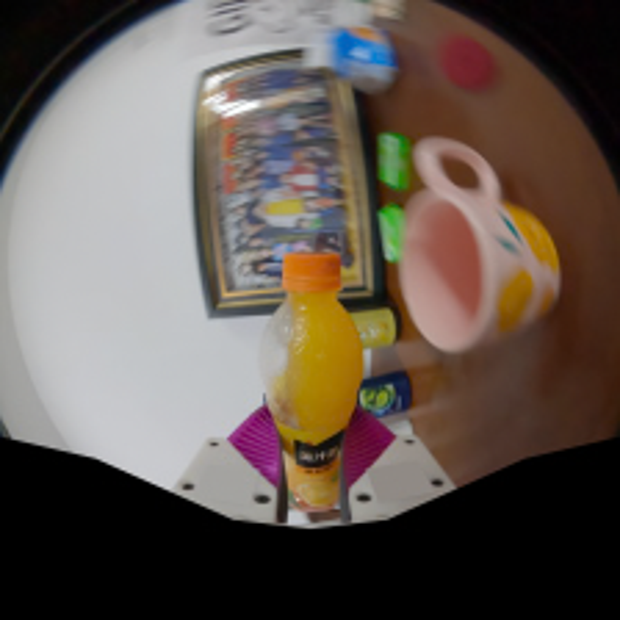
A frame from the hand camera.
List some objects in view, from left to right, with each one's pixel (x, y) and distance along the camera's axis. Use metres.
1. framed group photo: [280, 161]; 0.385 m
2. yellow can: [375, 327]; 0.379 m
3. dark blue can: [388, 394]; 0.360 m
4. green packet: [391, 217]; 0.327 m
5. green packet: [394, 150]; 0.265 m
6. pink mug: [444, 247]; 0.146 m

